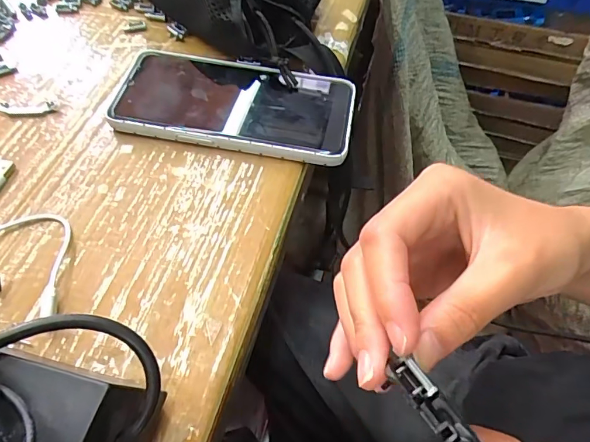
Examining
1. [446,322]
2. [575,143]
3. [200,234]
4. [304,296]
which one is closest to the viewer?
[446,322]

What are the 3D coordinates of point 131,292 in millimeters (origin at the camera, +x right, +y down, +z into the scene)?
(-89, 39, 241)

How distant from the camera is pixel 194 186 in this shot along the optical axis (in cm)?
28.2

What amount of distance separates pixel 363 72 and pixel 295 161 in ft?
2.65

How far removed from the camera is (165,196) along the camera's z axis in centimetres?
27.9

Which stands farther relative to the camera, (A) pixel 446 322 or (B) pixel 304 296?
(B) pixel 304 296

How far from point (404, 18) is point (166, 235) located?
0.40m

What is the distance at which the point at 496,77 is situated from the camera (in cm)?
92.2

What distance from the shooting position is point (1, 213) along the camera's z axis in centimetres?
26.7

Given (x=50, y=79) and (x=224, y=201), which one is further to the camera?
(x=50, y=79)

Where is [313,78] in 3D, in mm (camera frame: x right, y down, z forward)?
(14, -105, 327)

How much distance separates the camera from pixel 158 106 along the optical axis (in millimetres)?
307

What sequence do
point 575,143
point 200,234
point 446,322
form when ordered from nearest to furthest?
point 446,322 → point 200,234 → point 575,143

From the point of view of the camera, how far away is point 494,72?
3.004 feet

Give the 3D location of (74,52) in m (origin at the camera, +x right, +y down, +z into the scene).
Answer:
(-0.179, -0.136, 0.358)

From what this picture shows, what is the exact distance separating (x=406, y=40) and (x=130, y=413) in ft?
1.62

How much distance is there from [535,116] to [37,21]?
93.9cm

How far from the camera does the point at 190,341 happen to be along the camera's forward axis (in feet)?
0.74

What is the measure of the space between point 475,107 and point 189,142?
83.4cm

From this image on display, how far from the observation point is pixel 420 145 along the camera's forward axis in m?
0.61

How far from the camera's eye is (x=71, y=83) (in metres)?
0.34

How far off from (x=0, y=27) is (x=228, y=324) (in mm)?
328

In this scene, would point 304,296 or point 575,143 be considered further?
point 575,143
